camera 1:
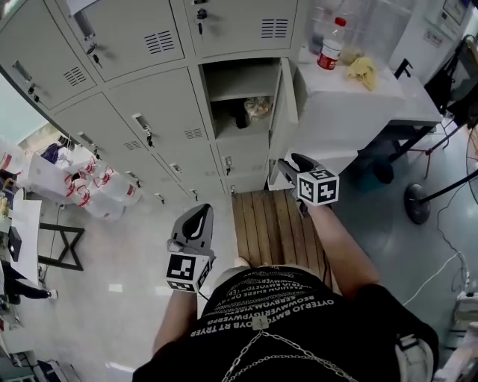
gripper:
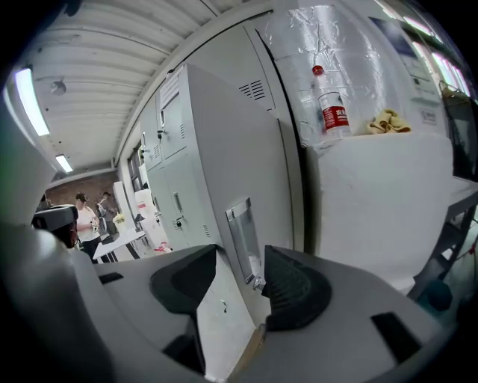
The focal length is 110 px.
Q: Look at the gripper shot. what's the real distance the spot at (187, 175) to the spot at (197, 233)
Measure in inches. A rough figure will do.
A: 11 inches
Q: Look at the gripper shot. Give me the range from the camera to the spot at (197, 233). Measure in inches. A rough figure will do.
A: 21 inches
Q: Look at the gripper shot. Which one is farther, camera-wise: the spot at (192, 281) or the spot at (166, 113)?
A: the spot at (166, 113)
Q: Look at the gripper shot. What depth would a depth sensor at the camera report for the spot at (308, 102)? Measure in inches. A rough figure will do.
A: 10 inches
